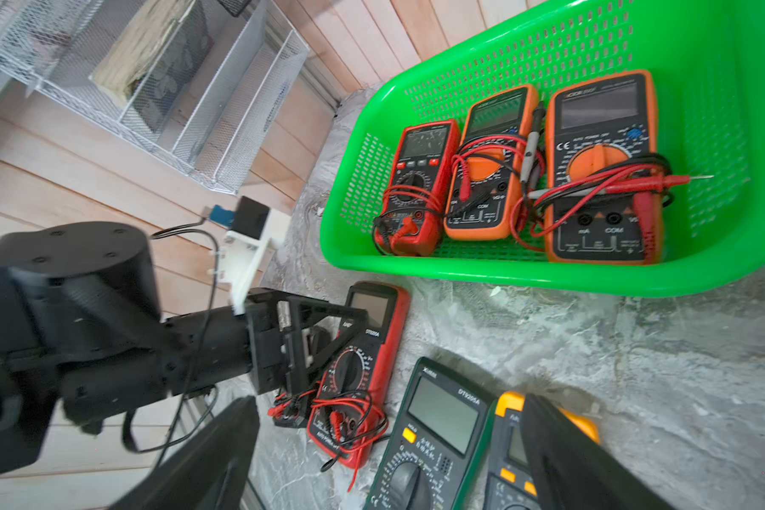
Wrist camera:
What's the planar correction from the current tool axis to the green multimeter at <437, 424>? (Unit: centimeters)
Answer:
4.1 cm right, 16.4 cm down.
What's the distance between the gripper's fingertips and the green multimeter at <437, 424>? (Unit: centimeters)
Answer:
20.0 cm.
